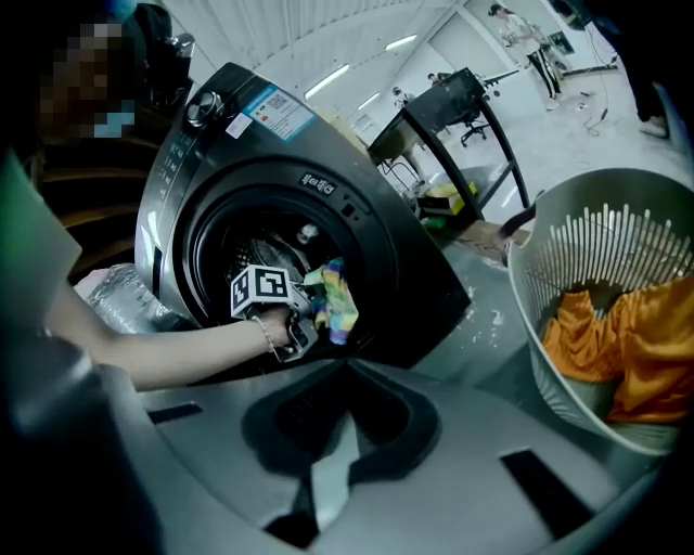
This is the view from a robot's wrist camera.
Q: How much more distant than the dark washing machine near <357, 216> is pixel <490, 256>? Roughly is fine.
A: 0.20 m
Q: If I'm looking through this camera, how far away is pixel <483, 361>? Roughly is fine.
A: 0.32 m
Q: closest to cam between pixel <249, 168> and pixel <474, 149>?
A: pixel <249, 168>
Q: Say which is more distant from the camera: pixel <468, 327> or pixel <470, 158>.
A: pixel <470, 158>
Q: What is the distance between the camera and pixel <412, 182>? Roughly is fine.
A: 1.00 m
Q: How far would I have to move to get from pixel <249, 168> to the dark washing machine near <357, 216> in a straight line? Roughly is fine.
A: 0.20 m
